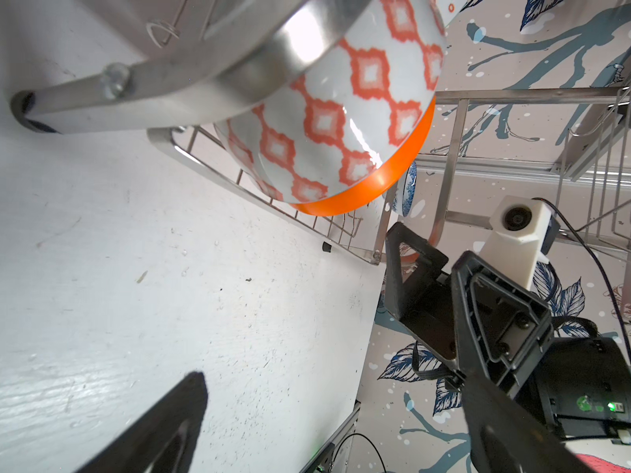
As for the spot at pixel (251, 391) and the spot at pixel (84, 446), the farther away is the spot at pixel (251, 391).
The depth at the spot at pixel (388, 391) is 0.772 meters.
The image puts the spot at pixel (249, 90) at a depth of 0.062 meters.
